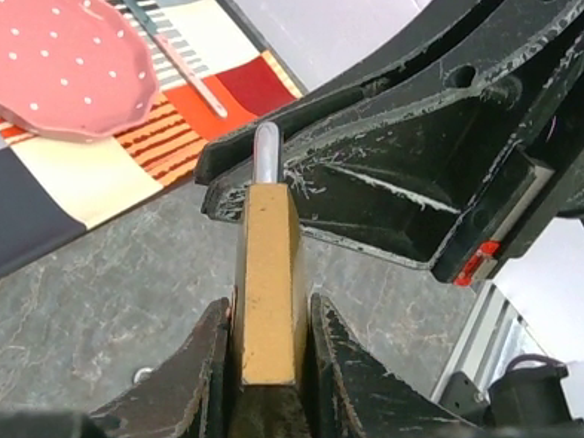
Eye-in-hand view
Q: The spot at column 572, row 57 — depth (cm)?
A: 16.4 centimetres
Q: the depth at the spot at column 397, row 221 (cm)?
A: 19.9 centimetres
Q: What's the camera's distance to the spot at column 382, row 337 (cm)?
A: 61.7 centimetres
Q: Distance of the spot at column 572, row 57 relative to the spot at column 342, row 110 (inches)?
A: 2.6 inches
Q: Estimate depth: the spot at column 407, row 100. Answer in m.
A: 0.169 metres
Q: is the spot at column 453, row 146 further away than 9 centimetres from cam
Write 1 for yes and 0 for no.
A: 1
